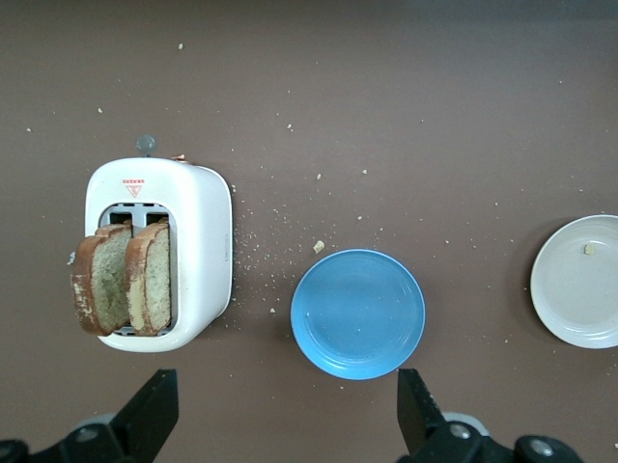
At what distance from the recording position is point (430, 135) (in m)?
0.547

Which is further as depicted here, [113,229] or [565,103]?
[565,103]

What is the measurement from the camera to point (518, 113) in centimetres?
54.1

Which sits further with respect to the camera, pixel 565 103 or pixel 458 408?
pixel 458 408

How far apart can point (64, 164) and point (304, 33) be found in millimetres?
412

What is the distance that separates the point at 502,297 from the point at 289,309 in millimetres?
325

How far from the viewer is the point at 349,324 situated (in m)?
0.570

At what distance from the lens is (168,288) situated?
41.3 cm

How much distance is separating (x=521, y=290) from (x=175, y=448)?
0.601 meters

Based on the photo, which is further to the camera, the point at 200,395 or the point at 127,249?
the point at 200,395

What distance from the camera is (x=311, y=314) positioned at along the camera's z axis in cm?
57.0

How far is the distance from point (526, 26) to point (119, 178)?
582mm

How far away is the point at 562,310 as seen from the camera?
551 mm

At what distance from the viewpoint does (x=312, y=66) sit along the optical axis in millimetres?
543

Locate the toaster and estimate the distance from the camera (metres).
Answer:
(205, 256), 0.438 metres

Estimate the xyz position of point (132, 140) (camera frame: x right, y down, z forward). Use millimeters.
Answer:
(-270, -144, 559)

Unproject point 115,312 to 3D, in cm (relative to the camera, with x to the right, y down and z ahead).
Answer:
(-20.3, 7.9, 38.3)

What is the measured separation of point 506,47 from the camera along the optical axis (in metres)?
0.533
